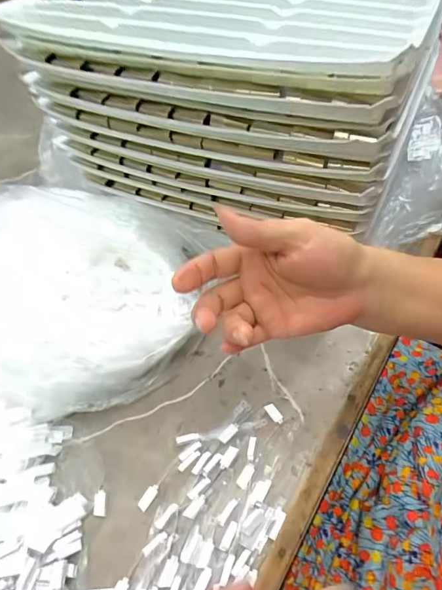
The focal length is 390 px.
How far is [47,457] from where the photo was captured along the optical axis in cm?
40.1

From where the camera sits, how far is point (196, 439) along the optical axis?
38.6 cm

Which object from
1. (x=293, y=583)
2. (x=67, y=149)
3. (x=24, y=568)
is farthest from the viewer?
(x=67, y=149)

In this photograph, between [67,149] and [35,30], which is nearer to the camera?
[35,30]

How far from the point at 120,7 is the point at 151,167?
0.14 metres

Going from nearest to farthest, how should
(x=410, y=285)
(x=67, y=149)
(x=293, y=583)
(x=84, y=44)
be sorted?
(x=410, y=285) < (x=293, y=583) < (x=84, y=44) < (x=67, y=149)

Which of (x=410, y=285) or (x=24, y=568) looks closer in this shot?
(x=410, y=285)

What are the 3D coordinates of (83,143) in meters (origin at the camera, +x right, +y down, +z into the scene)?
(-0.158, -0.170, 0.528)

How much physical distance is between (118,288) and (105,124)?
0.18 meters

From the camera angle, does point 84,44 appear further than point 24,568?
Yes

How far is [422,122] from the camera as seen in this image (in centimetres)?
48.5

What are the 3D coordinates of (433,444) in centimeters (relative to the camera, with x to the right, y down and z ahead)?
(21.5, 15.3, 34.8)

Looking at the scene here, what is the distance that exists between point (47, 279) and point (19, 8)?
26.7 centimetres

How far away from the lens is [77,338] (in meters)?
0.41

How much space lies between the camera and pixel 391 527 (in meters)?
0.33

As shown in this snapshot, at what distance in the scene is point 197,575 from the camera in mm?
309

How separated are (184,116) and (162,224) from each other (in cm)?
11.2

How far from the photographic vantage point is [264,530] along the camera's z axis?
12.63 inches

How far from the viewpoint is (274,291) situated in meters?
0.28

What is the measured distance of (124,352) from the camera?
1.349 feet

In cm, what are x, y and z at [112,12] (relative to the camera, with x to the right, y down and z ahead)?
(-9.9, -26.5, 44.8)

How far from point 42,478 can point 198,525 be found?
167 millimetres

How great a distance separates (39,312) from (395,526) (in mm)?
414
